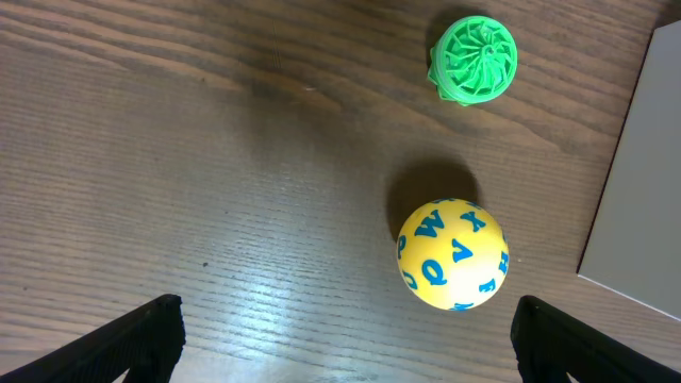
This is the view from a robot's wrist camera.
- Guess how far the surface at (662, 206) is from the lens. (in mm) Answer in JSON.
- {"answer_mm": 218}
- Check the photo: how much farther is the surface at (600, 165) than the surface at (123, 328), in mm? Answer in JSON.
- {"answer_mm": 178}
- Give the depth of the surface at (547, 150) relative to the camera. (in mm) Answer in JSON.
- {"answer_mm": 246}
